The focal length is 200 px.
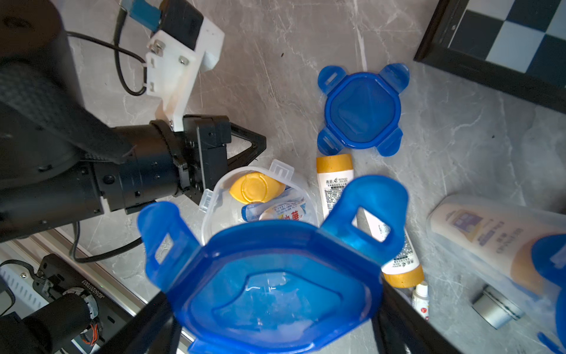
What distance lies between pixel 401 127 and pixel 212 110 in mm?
246

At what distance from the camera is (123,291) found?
1.062 feet

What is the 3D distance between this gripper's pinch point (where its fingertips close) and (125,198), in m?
0.115

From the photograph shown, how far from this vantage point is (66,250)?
337mm

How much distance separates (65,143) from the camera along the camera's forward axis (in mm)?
92

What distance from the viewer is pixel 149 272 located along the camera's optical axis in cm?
7.9

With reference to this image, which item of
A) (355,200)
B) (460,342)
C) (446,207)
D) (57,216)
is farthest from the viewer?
(460,342)

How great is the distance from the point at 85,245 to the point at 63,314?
9.1 cm

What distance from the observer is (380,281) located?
7.8 cm

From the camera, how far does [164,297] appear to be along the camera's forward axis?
7.9 centimetres

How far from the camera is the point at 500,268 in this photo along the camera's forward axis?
5.89 inches

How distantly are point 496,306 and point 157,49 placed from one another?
15.82 inches

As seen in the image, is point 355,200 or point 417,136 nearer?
point 355,200

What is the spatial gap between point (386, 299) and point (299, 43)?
0.872 ft

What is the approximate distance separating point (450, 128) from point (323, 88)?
0.156m

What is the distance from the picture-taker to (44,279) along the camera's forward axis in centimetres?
33.2

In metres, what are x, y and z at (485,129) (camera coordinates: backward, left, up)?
(-0.228, -0.240, 0.045)

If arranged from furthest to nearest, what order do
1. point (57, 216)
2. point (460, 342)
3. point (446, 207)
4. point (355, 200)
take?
point (460, 342)
point (446, 207)
point (57, 216)
point (355, 200)

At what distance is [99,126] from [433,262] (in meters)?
0.341

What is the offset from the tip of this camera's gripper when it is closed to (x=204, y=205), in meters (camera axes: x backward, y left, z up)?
(-0.064, 0.058, 0.026)

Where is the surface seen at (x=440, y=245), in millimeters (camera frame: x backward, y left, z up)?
(-228, -189, -78)

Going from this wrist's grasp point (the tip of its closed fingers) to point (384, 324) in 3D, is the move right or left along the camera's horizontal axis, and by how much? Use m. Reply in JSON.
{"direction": "right", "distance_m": 0.044}

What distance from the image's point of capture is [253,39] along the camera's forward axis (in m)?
0.262

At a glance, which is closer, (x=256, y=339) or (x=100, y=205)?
(x=256, y=339)

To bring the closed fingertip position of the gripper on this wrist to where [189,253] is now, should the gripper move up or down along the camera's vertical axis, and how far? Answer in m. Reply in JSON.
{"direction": "up", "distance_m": 0.022}

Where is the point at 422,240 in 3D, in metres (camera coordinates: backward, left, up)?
(-0.246, -0.182, -0.079)
